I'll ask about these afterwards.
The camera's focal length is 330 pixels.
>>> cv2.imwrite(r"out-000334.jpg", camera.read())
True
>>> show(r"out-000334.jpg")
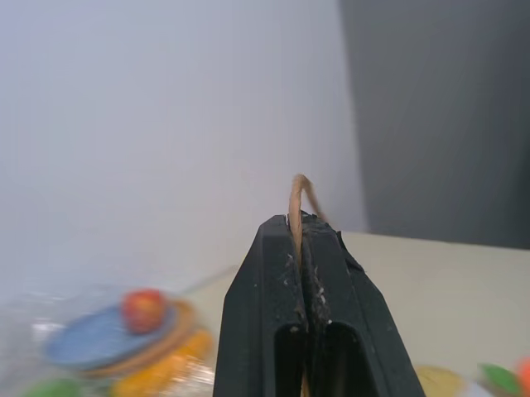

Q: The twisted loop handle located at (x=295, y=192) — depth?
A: approximately 96 millimeters
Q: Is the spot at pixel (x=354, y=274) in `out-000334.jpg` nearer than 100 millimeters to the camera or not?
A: yes
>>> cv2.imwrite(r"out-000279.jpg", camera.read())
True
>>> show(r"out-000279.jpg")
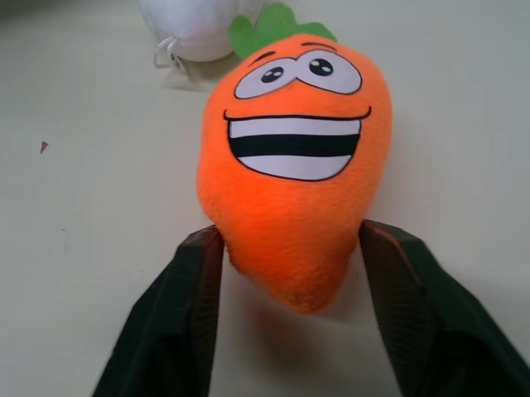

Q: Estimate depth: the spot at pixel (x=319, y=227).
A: approximately 86 millimeters
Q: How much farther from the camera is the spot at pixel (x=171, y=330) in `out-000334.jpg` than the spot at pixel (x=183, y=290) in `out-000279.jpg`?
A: 405 millimeters
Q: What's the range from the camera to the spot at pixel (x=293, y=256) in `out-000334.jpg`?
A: approximately 71 millimeters
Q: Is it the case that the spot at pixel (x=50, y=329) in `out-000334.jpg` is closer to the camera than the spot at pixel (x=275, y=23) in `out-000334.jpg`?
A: yes
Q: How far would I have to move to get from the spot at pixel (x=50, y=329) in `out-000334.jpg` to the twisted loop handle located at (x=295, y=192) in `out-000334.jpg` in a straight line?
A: approximately 585 millimeters
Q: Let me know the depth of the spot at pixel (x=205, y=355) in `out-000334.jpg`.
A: approximately 460 millimeters
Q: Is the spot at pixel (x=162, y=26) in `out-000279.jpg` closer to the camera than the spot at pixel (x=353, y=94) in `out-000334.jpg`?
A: yes
